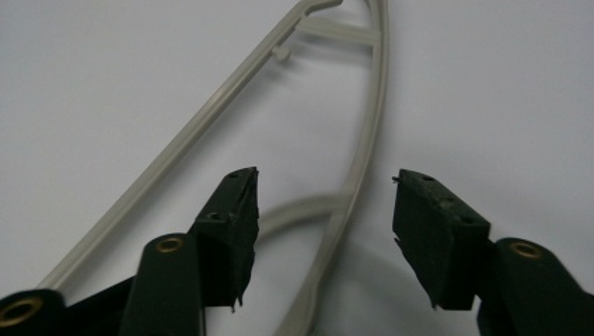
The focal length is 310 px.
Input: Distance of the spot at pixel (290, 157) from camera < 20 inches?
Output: yep
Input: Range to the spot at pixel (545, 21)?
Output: ~195 millimeters
